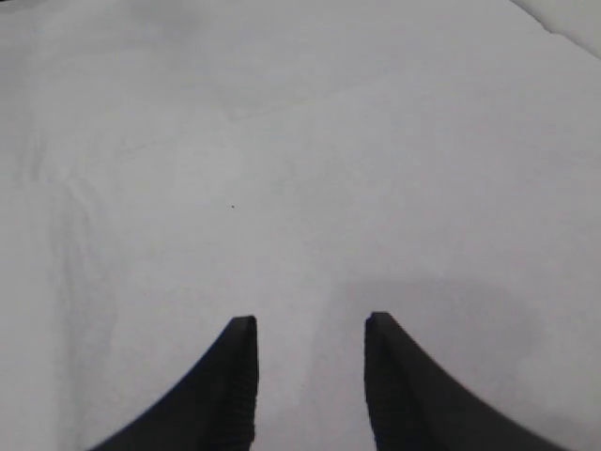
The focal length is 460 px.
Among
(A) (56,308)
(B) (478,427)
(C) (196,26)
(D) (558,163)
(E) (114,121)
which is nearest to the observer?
(B) (478,427)

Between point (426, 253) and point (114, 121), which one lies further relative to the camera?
point (114, 121)

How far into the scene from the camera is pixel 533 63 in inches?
13.45

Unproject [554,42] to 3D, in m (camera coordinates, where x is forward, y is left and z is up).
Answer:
(0.357, -0.191, 0.125)

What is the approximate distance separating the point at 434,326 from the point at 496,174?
0.357ft

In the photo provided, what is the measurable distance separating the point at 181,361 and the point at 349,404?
3.02 inches

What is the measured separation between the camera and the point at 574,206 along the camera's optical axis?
253 millimetres

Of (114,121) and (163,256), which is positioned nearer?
(163,256)

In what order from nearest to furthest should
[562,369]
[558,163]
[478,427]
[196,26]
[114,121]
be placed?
[478,427], [562,369], [558,163], [114,121], [196,26]

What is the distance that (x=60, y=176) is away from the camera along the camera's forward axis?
29.0 centimetres

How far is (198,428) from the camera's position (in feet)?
0.233

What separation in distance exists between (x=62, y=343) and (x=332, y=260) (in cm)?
13.4

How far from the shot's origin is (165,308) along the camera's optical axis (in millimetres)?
226

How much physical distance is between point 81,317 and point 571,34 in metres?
0.386

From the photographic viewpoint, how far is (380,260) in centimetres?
23.7

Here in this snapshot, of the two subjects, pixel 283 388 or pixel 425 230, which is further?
pixel 425 230

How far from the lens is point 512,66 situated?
1.117ft

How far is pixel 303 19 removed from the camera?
0.398 m

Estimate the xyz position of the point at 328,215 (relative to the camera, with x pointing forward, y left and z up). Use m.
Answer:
(0.258, -0.013, -0.006)

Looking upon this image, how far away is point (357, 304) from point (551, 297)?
0.299 feet

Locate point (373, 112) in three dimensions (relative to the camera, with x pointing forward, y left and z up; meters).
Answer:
(0.314, -0.046, 0.063)

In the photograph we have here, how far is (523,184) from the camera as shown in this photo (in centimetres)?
26.5

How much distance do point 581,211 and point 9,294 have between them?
11.88 inches
